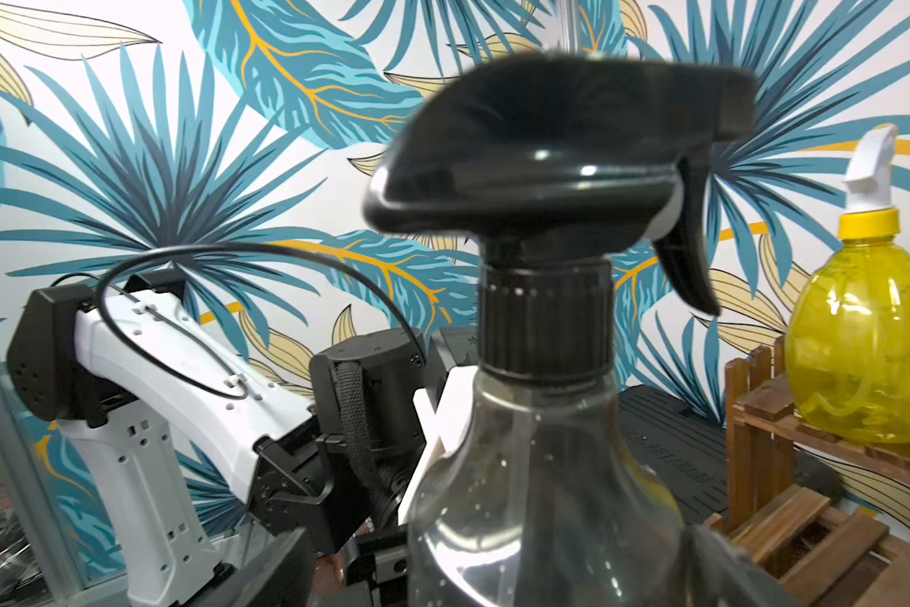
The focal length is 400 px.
| the yellow bottle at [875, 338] left-right relation to gripper | right |
| gripper advance needed to reach the yellow bottle (centimeters) | 16 |
